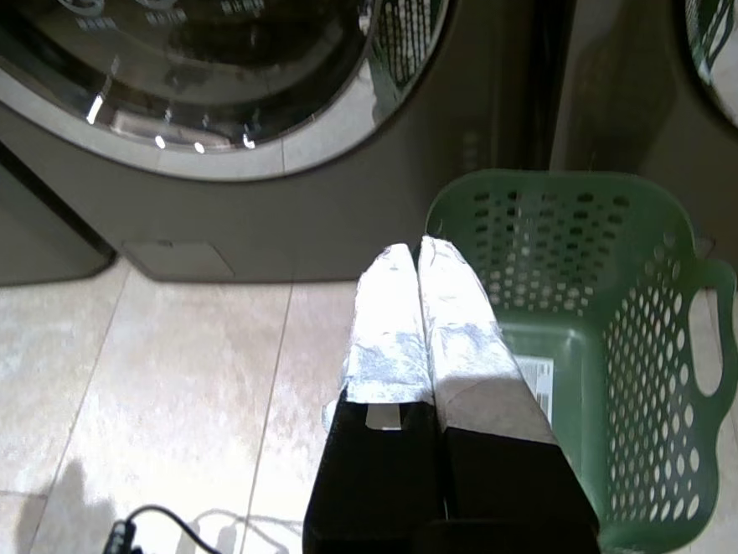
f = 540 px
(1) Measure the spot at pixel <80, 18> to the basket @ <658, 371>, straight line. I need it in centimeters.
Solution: Close to 68.4 centimeters.
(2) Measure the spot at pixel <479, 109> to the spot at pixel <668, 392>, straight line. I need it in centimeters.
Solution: Close to 35.5 centimeters.
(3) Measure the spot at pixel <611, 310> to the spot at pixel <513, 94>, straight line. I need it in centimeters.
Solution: Close to 33.9 centimeters.
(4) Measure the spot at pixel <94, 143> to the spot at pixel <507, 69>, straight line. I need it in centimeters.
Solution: Close to 48.0 centimeters.
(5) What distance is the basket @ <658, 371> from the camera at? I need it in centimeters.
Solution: The depth is 58.1 centimeters.
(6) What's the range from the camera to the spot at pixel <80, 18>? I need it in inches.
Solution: About 20.4 inches from the camera.
